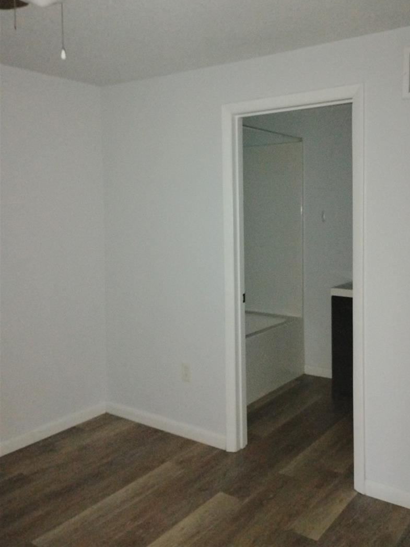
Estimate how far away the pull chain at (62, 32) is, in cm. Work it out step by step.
Edge pixels: (63, 3), (63, 60)
Actual size ≈ 16.0 cm
Size in the image = 60 − 3 = 57 px
Focal length ≈ 510 px
Depth = focal length × actual size / size in the image = 510 × 16.0 / 57 = 143.2 cm
